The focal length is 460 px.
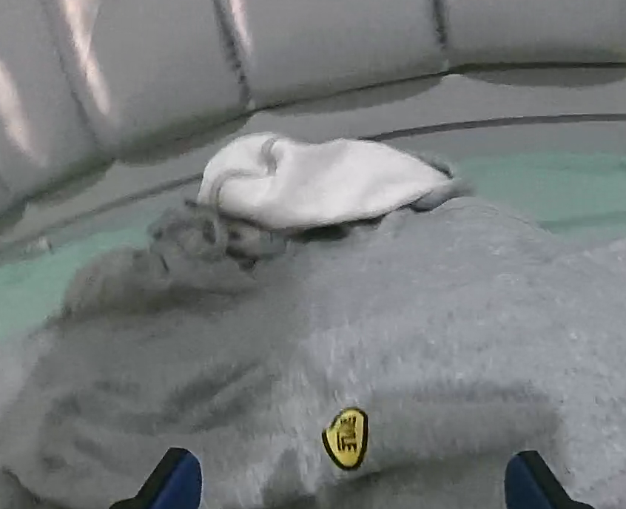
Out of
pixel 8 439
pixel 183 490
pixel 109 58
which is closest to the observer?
pixel 183 490

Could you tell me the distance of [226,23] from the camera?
33.7 cm

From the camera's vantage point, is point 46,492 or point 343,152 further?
point 343,152

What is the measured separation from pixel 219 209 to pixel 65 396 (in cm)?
19.0

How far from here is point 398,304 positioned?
0.865 feet

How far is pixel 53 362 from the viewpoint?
13.69 inches

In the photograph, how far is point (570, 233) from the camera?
27.0 centimetres

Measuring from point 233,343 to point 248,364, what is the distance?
0.025 meters

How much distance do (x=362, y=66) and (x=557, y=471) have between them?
31.1 centimetres

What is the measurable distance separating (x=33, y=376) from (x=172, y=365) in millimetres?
165

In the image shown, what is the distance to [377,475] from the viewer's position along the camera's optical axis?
0.547ft

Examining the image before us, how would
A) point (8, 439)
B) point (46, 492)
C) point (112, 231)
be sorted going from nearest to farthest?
point (46, 492)
point (8, 439)
point (112, 231)

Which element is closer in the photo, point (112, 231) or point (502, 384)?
point (502, 384)

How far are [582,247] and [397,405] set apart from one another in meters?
0.152

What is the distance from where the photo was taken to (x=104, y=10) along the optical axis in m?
0.339

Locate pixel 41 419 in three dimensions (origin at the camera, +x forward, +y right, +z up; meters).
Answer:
(0.295, -0.218, -0.118)

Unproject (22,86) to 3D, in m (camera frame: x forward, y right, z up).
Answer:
(0.390, -0.309, 0.192)

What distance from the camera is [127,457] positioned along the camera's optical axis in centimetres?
24.4

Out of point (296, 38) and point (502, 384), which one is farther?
point (296, 38)

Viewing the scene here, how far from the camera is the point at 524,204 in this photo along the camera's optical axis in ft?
1.017

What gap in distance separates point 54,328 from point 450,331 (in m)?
0.363

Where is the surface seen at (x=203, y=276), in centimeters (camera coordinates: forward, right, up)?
(32.2, -7.9, -1.4)

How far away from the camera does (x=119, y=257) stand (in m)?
0.347
